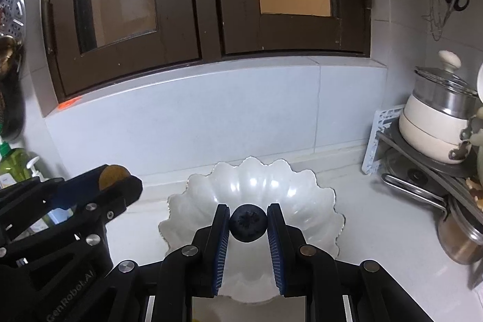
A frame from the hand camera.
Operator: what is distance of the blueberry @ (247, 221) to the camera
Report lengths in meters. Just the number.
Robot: 0.111
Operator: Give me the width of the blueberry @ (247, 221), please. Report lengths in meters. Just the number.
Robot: 0.022
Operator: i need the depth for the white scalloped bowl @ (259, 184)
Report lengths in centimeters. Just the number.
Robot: 41.9
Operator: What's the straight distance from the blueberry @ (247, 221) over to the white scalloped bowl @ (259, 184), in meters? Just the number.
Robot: 0.310
